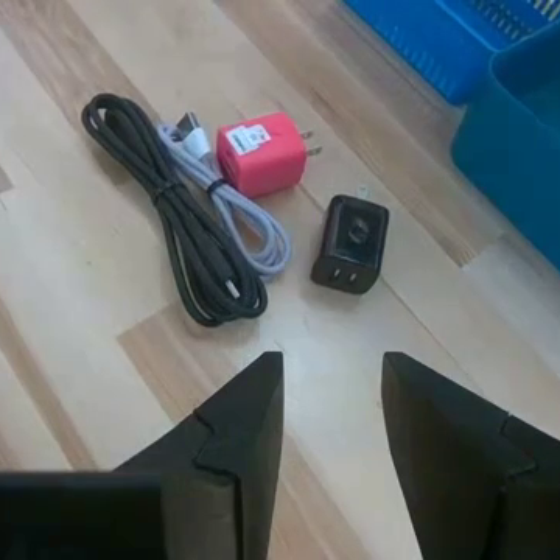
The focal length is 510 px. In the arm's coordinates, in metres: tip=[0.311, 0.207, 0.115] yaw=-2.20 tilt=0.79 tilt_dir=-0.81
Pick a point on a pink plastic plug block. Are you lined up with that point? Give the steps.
Pink plastic plug block: pixel (262, 153)
Spot straight below the gripper: (256, 439)
Offset right in the image ≈ -0.005 m
Offset up in the image ≈ 0.139 m
Image right, in the arm's axes = (cos(yaw), sin(yaw)) = (cos(-2.20), sin(-2.20)) = (-0.589, -0.808)
Image up, in the arm's axes = (-sin(yaw), cos(yaw)) = (0.808, -0.589)
Move = offset right · image right + offset up · image up = -0.005 · (-0.589, -0.808) + 0.139 · (0.808, -0.589) = (0.115, -0.078) m
Goal = tip + move = (0.311, 0.207) + (0.115, -0.078) = (0.426, 0.129) m
Length of the move = √(0.115² + (-0.078)²) = 0.139 m
Lined up (within 0.02 m)? 0.139 ≥ 0.02, so no
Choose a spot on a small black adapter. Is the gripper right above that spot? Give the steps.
Small black adapter: pixel (349, 243)
Spot straight below the gripper: (256, 439)
Offset right in the image ≈ 0.039 m
Offset up in the image ≈ 0.090 m
Image right, in the arm's axes = (cos(yaw), sin(yaw)) = (cos(-2.20), sin(-2.20)) = (-0.589, -0.808)
Image up, in the arm's axes = (-sin(yaw), cos(yaw)) = (0.808, -0.589)
Move = offset right · image right + offset up · image up = 0.039 · (-0.589, -0.808) + 0.090 · (0.808, -0.589) = (0.050, -0.085) m
Goal = tip + move = (0.311, 0.207) + (0.050, -0.085) = (0.361, 0.122) m
Length of the move = √(0.050² + (-0.085)²) = 0.099 m
Lined up (within 0.02 m)? 0.099 ≥ 0.02, so no
